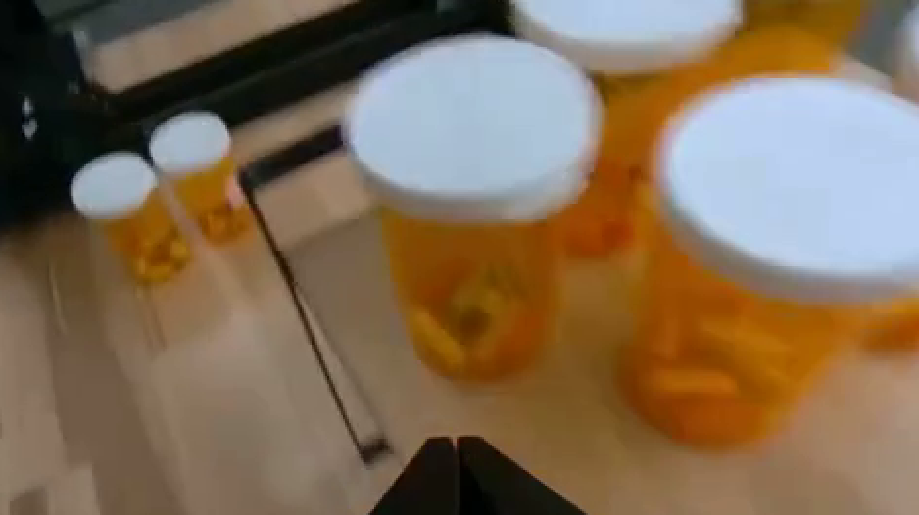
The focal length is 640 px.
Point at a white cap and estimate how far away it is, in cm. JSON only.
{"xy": [471, 126], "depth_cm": 11.3}
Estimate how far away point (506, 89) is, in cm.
11.6
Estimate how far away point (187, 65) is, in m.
0.489
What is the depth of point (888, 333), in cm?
14.6
